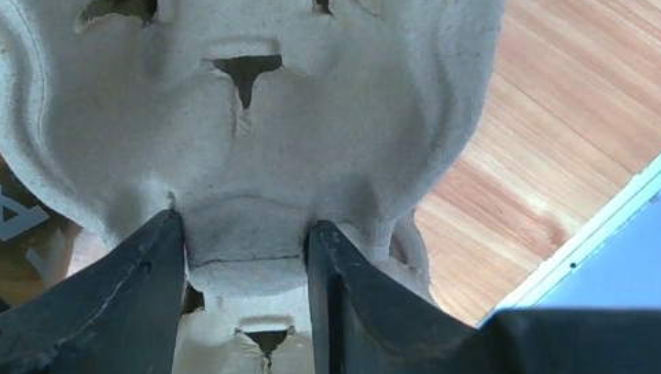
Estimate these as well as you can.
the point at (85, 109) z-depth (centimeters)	13
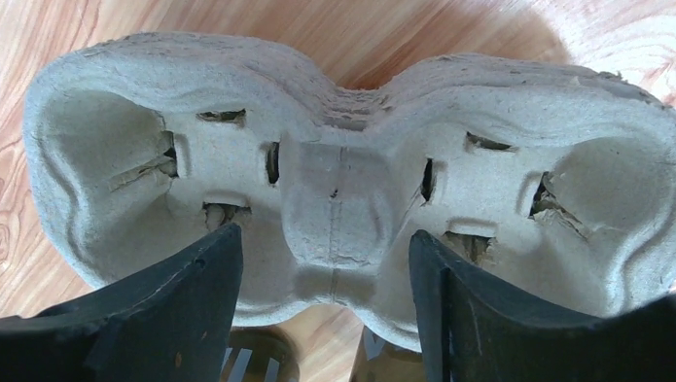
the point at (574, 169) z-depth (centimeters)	15
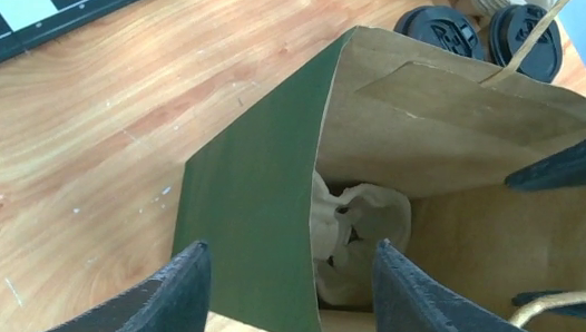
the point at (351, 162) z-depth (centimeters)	33
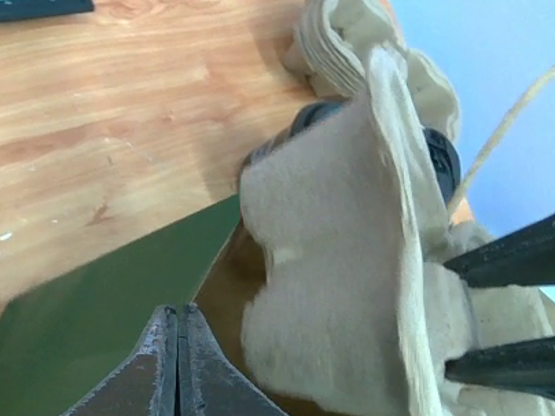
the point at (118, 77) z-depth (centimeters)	48
